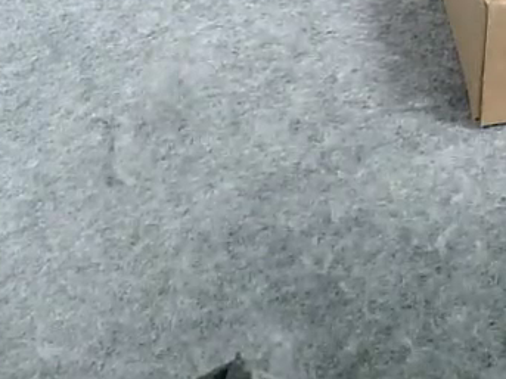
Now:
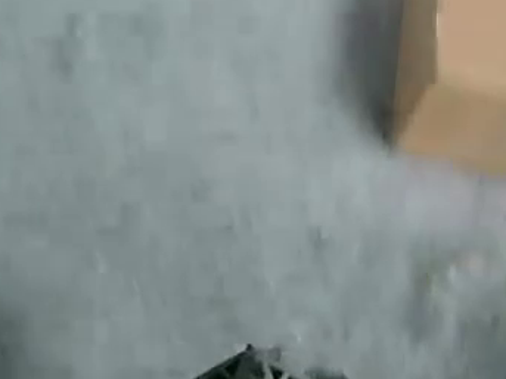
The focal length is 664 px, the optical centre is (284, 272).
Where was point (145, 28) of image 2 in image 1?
[176, 113]
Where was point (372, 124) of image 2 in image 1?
[451, 113]
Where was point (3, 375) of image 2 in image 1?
out of view
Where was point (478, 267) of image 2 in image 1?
out of view
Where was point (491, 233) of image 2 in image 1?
out of view
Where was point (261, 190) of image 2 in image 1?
[346, 223]
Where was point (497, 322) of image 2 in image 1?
out of view
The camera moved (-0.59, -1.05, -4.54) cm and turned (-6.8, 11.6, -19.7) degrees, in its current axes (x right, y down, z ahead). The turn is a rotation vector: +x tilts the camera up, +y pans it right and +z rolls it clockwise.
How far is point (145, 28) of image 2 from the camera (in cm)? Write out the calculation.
In image 1: (176, 113)
Lens distortion: small
Corrected for the turn = (176, 113) rotated by (6.8, -11.6, 19.7) degrees = (108, -36)
Disparity in y = -36 - 28 = -64 px
Pixels from centre = -36 - 272 = -308 px
Depth = (focal length · move down - pixels from centre · move ahead) / disparity = (664 · (-1.05) - (-308) · (-4.54)) / (-64) = (-697.2 - 1398.32) / (-64) = -2095.52 / (-64) = 32.7 cm
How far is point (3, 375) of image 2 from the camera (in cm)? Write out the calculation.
In image 1: out of view, so can't triangulate
Depth by eye ≈ 21.9 cm
